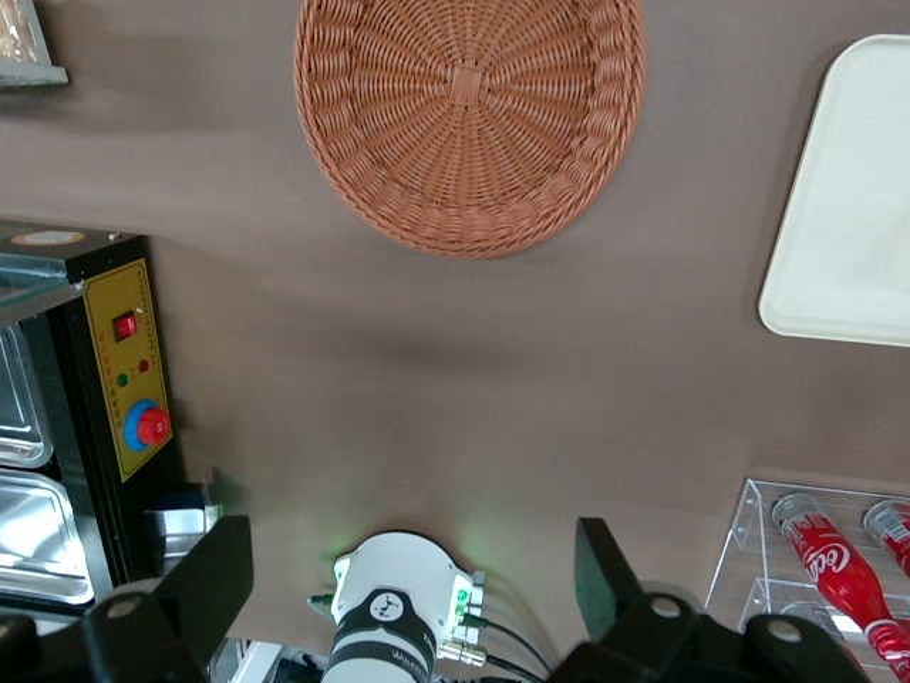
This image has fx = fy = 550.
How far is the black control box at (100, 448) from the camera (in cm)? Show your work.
True size: about 40.4 cm
Edge pixels: (66, 228), (122, 582)
Size in the image = sqrt((122 - 66)^2 + (582 - 228)^2) = 358 px
Depth = focal length * true size / size in the image = 550 * 40.4 / 358 = 62.1 cm
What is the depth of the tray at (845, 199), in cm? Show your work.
True size: about 25.8 cm
Edge pixels: (833, 61), (833, 339)
Size in the image = 339 - 61 = 278 px
Depth = focal length * true size / size in the image = 550 * 25.8 / 278 = 51.0 cm
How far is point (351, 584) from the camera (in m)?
0.671
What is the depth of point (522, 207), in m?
0.522
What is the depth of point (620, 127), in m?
0.456
